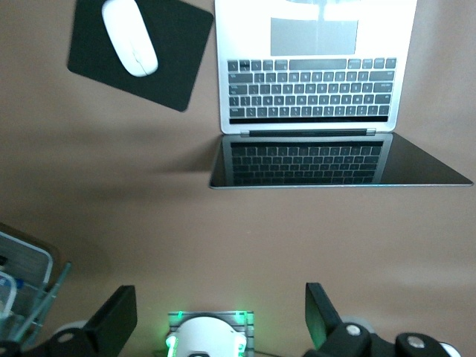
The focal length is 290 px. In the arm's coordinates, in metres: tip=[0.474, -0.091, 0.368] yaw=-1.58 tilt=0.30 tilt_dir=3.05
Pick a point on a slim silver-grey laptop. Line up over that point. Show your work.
Slim silver-grey laptop: at (311, 70)
Where the gripper would land: (238, 143)
Gap right in the image ≈ 0.118 m
Gap up in the image ≈ 0.111 m
Image right, in the arm's axes = (cos(yaw), sin(yaw)) = (cos(-1.58), sin(-1.58)) = (-0.009, -1.000)
Image up, in the arm's axes = (-sin(yaw), cos(yaw)) = (1.000, -0.009)
Move = gap right · image right + gap up · image up = 0.118 · (-0.009, -1.000) + 0.111 · (1.000, -0.009) = (0.110, -0.119) m
New position = tip + move = (0.474, -0.091) + (0.110, -0.119) = (0.584, -0.210) m
Distance to move = √(0.110² + (-0.119)²) = 0.162 m
Already lined up (within 0.02 m)? 0.162 ≥ 0.02, so no
